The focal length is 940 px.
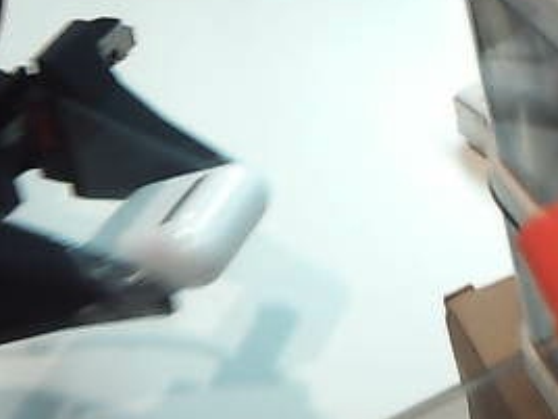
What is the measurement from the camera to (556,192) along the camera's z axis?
141 millimetres

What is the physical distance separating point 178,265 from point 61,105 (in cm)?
7.7

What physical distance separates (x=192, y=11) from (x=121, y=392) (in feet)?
1.16

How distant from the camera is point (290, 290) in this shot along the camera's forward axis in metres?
0.45

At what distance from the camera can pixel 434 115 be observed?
1.734 feet

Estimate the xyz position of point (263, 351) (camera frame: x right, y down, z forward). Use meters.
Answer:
(-0.006, 0.062, 0.429)

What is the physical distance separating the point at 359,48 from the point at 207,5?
0.15 m

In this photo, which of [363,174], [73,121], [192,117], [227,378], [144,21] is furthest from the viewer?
[144,21]

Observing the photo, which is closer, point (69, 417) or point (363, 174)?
point (69, 417)

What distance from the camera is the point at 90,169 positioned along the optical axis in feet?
1.08

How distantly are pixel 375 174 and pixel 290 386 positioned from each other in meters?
0.14

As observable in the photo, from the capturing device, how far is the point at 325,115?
1.831 ft

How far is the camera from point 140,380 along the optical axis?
438mm

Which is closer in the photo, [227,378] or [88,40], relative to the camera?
[88,40]

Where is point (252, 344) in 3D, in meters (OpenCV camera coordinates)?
(-0.011, 0.060, 0.434)

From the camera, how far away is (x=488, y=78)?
0.15 metres

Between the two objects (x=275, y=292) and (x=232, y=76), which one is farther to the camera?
(x=232, y=76)

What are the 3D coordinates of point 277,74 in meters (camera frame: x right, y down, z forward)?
(-0.001, -0.086, 0.609)

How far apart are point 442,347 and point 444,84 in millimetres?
200

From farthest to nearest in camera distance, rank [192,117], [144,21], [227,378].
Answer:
[144,21] > [192,117] > [227,378]

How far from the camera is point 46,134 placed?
33.0 centimetres

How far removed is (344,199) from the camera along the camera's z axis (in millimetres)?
493

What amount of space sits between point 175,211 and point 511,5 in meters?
0.18
